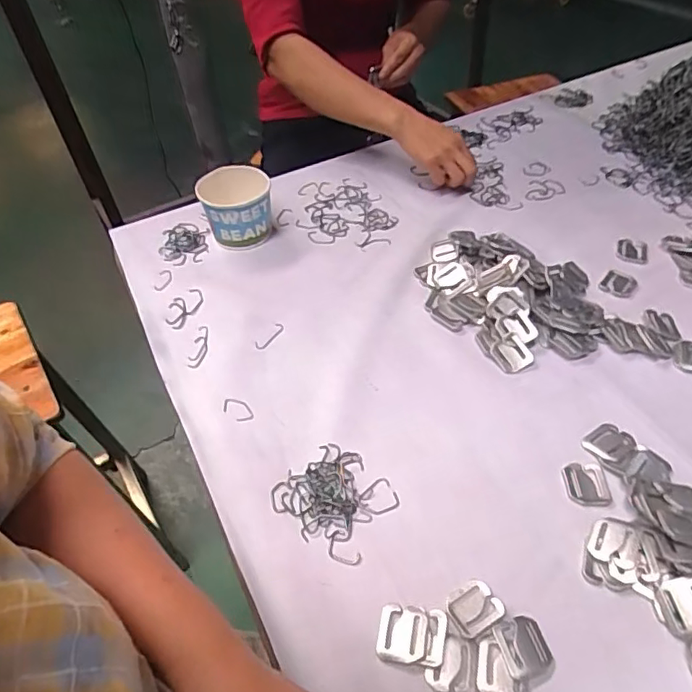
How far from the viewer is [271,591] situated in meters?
0.429

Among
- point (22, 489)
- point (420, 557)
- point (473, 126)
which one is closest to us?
point (22, 489)

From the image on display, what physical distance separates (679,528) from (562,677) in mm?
145

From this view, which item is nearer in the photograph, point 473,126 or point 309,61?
point 309,61

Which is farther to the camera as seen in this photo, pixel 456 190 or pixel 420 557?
pixel 456 190

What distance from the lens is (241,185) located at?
27.69 inches

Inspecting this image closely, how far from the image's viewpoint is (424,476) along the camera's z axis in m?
0.487

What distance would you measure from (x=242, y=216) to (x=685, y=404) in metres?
0.532

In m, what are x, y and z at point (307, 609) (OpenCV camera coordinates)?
(-0.030, 0.205, 0.418)

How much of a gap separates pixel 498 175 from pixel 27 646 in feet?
2.549

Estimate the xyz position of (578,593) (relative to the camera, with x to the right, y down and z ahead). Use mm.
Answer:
(180, 192, 416)

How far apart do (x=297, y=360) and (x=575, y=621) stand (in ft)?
1.138

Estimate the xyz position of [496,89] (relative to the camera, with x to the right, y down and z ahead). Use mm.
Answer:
(364, -622, 1303)

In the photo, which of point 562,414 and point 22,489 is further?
point 562,414

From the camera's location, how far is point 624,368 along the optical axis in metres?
0.555

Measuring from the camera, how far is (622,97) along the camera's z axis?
0.931 metres

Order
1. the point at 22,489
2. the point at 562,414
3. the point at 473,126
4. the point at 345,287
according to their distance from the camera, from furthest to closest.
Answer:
1. the point at 473,126
2. the point at 345,287
3. the point at 562,414
4. the point at 22,489

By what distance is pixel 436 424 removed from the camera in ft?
1.722

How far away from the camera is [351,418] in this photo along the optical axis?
0.533 m

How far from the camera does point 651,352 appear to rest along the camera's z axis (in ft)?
1.846

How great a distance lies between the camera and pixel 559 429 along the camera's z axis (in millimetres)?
513

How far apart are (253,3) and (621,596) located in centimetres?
88.1

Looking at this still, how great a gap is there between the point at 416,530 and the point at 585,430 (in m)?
0.190
